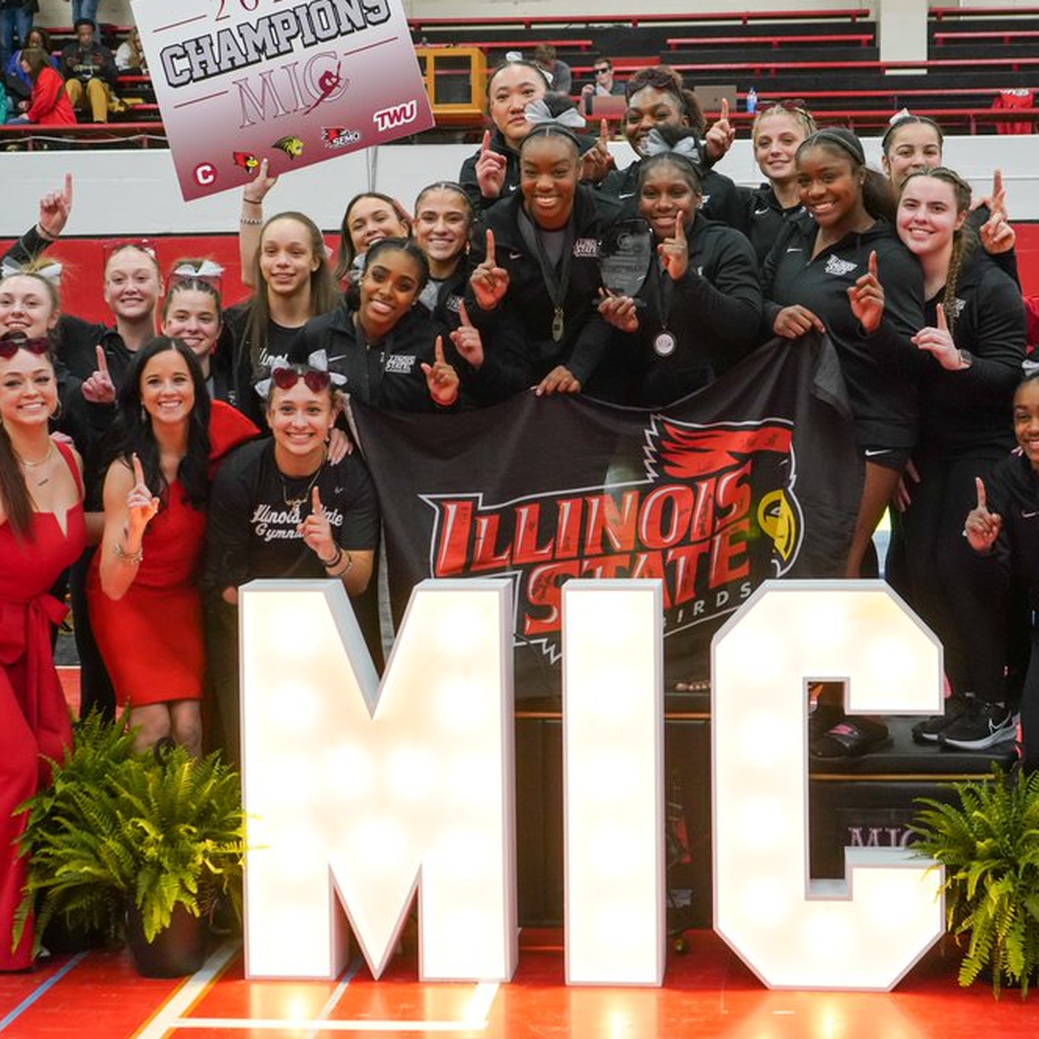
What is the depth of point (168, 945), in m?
4.84
